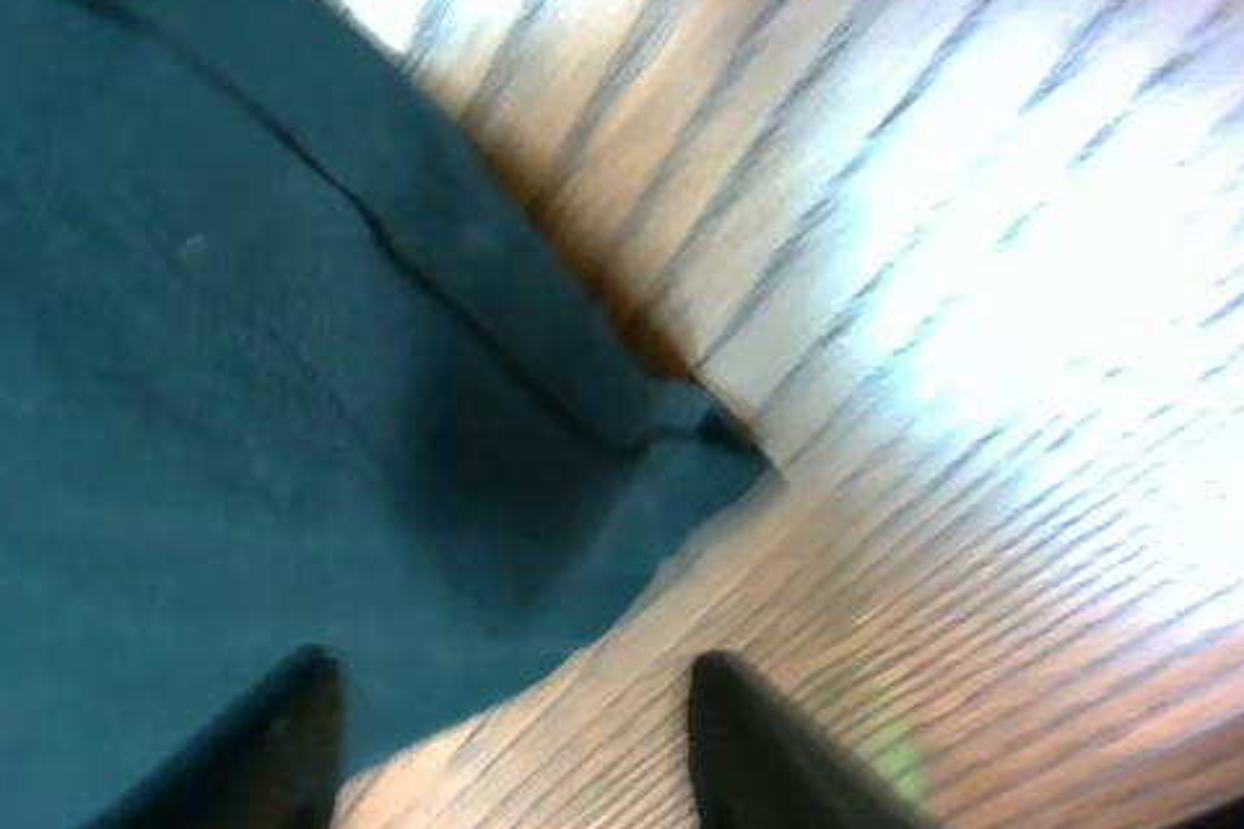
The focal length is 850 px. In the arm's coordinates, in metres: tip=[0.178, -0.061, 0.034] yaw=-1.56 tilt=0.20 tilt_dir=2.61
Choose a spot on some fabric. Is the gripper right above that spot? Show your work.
Fabric: at (175, 401)
Going straight down, the gripper lands at: (540, 468)
Error right in the image ~ -0.055 m
Error up in the image ~ 0.009 m
Image right, in the arm's axes = (cos(yaw), sin(yaw)) = (cos(-1.56), sin(-1.56)) = (0.011, -1.000)
Image up, in the arm's axes = (-sin(yaw), cos(yaw)) = (1.000, 0.011)
Move = error right * image right + error up * image up = -0.055 * (0.011, -1.000) + 0.009 * (1.000, 0.011) = (0.008, 0.055) m
Target = tip + move = (0.178, -0.061) + (0.008, 0.055) = (0.186, -0.006) m
Length of the move = sqrt(0.008**2 + 0.055**2) = 0.056 m
Lined up (within 0.02 m)? 0.056 >= 0.02, so no
